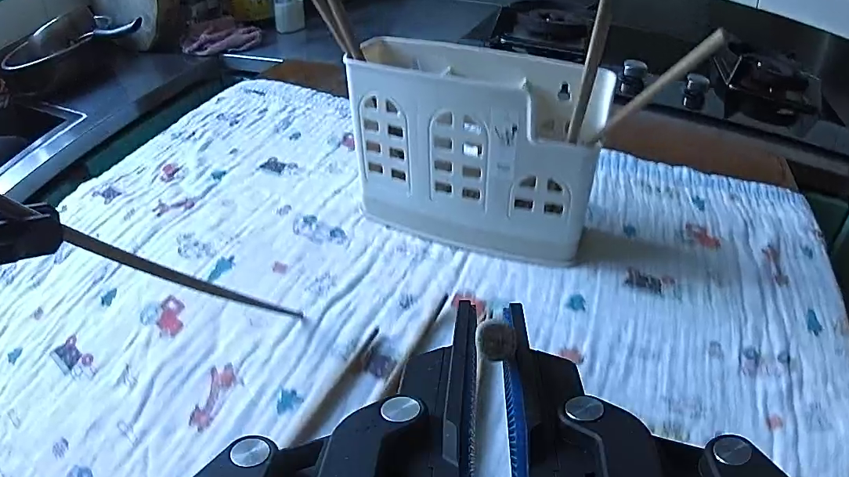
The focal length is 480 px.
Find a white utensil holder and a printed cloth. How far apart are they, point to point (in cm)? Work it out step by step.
White utensil holder: at (468, 160), depth ≈ 34.2 cm
Printed cloth: at (729, 312), depth ≈ 33.8 cm
Gap across the image ≈ 23.6 cm
Depth gap = 34.2 - 33.8 = 0.4 cm
Straight-line distance = sqrt(gap across the image^2 + depth gap^2) = sqrt(23.6^2 + 0.4^2) = 23.6 cm
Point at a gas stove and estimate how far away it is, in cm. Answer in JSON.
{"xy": [751, 88], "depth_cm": 76.0}
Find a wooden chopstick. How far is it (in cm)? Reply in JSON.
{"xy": [717, 39], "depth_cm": 22.9}
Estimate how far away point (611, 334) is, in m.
0.320
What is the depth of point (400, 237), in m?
0.393
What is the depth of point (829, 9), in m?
0.861
